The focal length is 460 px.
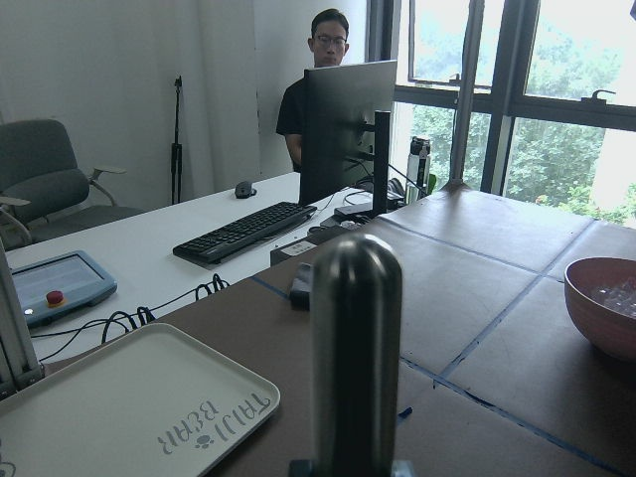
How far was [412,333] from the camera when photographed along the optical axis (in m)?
0.721

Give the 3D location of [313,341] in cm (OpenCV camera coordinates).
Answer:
(-0.1, 2.3, 10.7)

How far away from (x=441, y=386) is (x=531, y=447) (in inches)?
4.97

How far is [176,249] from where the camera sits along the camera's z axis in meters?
1.176

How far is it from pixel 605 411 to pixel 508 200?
0.820 metres

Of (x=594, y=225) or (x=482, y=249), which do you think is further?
(x=594, y=225)

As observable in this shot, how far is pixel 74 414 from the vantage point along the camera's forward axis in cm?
55.5

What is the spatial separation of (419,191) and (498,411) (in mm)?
940

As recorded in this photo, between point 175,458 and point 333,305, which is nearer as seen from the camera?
point 333,305

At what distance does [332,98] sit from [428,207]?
38.8 centimetres

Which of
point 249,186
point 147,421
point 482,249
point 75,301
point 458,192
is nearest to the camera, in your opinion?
point 147,421

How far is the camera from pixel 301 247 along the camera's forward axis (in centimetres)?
107.2

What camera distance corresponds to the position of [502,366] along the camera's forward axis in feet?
2.133

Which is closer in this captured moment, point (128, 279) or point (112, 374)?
point (112, 374)

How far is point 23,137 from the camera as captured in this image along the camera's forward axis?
205.8 centimetres

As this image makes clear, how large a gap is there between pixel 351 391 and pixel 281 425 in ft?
1.595

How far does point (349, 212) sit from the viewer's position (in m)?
1.395

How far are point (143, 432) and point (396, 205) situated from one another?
100.6cm

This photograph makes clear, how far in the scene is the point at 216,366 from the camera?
2.108 ft

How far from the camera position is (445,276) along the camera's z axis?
88.8 cm

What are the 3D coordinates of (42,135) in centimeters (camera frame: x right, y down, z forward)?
(-127.7, -48.8, 213.2)

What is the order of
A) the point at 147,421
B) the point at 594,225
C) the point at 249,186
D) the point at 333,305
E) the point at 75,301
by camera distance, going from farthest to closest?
the point at 249,186, the point at 594,225, the point at 75,301, the point at 147,421, the point at 333,305

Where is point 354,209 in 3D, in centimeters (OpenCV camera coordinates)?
(11.0, -9.9, 142.2)
